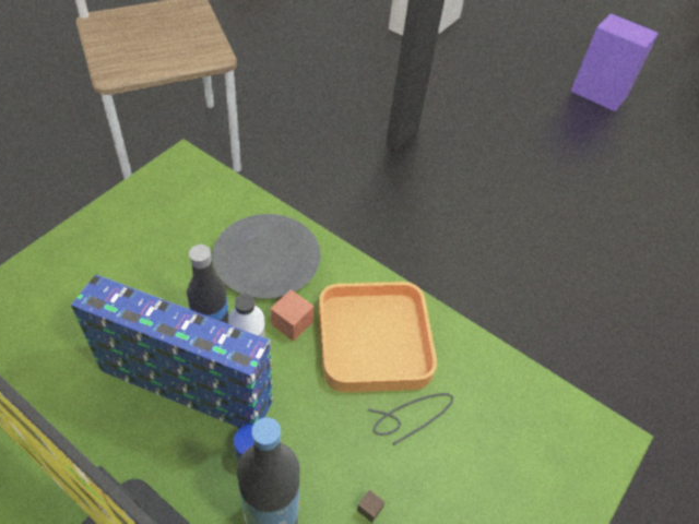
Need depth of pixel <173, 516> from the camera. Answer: 0.92 m.
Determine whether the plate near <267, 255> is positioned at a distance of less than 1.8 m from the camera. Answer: Yes.
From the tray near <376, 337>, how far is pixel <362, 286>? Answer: 0.09 m.
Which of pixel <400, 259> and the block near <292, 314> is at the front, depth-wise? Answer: The block near <292, 314>.
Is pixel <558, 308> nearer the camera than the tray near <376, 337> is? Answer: No.
